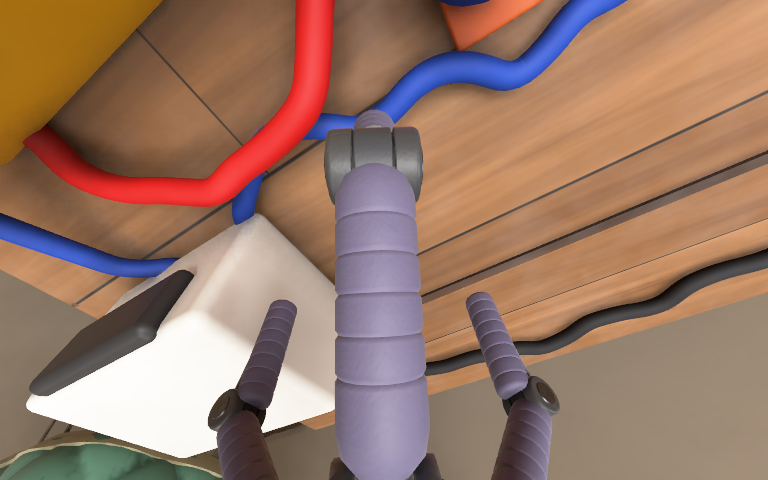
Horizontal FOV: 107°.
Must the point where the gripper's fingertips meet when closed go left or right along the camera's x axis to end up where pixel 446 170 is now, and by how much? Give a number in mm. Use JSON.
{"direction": "right", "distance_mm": 49}

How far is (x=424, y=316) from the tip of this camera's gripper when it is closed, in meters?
0.209

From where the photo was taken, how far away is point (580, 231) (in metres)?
0.252

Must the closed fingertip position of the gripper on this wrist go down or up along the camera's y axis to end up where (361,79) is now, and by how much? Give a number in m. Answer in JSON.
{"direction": "up", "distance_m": 0.109}

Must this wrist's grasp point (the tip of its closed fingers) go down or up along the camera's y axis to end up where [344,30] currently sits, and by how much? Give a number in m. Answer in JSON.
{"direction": "up", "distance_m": 0.129}

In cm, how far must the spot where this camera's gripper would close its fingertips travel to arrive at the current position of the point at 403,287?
9.1

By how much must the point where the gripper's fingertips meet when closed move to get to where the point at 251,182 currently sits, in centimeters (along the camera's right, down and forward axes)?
(-8.7, -4.8, 6.2)

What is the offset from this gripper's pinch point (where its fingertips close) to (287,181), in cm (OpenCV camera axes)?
(-7.2, -5.4, 8.7)

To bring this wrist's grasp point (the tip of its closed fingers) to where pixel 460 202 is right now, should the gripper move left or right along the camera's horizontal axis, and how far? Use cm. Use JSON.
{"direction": "right", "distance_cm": 6.4}

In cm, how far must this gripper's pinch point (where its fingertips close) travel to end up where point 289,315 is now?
5.2

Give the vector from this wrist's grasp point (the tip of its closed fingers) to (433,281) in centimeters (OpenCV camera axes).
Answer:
(5.2, 3.3, 15.6)

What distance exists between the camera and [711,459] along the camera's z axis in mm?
440

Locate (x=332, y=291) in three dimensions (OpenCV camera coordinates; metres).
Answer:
(-0.049, 0.049, 0.271)

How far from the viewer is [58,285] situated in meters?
0.276

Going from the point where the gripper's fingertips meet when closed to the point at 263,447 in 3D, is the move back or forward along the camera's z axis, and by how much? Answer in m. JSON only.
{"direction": "back", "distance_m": 0.039}

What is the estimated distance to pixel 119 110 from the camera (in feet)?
0.611

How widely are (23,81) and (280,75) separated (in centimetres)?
11.3

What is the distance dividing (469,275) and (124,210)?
30.2cm

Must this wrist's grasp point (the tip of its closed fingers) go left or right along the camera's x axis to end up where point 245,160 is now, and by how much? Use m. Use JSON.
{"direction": "left", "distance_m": 0.076}

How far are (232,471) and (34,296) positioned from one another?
1130mm
